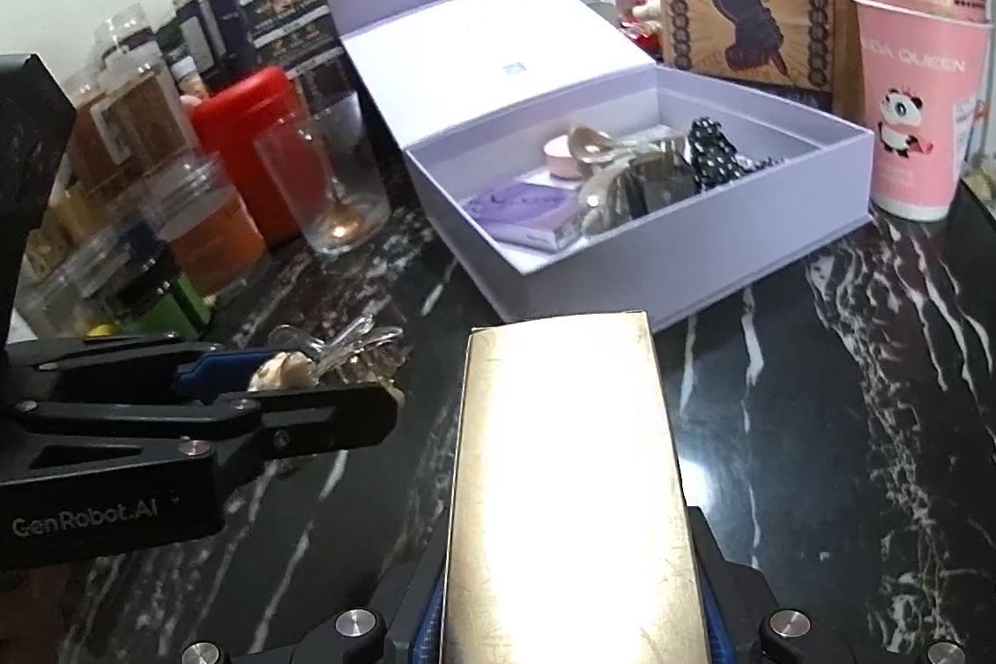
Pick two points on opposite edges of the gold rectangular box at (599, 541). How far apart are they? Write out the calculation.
True size: about 4.3 cm
Endpoints: (448, 548), (689, 537)
Size in the image = sqrt((689 - 448)^2 + (548 - 537)^2) = 241 px
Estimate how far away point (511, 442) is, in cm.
10.8
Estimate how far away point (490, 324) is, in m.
0.285
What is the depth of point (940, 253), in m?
0.258
